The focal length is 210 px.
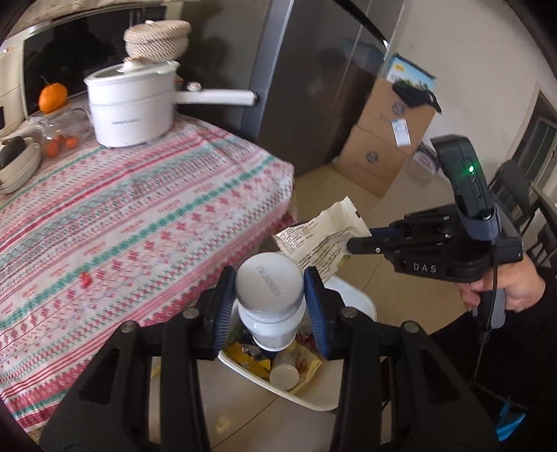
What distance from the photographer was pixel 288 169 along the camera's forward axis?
0.412 metres

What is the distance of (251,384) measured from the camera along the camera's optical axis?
0.399 m

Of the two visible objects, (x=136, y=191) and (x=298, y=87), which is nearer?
(x=136, y=191)

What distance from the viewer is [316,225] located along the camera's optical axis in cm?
21.8

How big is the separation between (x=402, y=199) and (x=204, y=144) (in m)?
1.237

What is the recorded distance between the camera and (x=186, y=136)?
466mm

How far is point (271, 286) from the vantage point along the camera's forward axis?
108 mm

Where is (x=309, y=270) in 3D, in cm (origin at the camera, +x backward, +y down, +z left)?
(-11.2, 2.8, -2.1)

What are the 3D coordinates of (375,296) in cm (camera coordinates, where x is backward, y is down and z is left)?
(-65.3, 27.1, -37.3)

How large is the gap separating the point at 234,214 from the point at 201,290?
0.427 ft

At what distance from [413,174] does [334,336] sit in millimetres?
2037

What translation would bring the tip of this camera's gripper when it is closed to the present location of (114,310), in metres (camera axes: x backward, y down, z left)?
(-0.055, 0.072, 0.182)

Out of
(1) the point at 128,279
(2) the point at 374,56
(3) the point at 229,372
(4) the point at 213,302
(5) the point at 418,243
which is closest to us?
(4) the point at 213,302

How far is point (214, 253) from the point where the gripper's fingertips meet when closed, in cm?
16.3

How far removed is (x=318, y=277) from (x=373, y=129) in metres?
1.062

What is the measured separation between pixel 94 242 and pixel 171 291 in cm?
14.8

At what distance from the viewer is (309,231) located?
0.217 meters

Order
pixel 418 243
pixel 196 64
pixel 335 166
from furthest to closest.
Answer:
pixel 335 166
pixel 196 64
pixel 418 243

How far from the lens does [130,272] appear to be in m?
0.226

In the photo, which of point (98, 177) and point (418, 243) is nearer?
point (418, 243)

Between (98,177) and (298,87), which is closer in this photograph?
(98,177)

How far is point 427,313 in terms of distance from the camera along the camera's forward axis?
2.069 feet

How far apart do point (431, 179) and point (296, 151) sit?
181.9 cm

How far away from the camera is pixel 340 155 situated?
3.666 ft

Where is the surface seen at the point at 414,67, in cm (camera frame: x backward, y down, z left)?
(-78.7, -87.9, -83.6)

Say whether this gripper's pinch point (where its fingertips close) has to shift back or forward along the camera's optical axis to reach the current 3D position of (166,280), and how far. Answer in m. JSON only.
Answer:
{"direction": "forward", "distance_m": 0.104}

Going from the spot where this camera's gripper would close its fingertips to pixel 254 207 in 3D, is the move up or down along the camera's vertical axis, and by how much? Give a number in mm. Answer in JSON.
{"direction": "up", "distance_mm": 55}
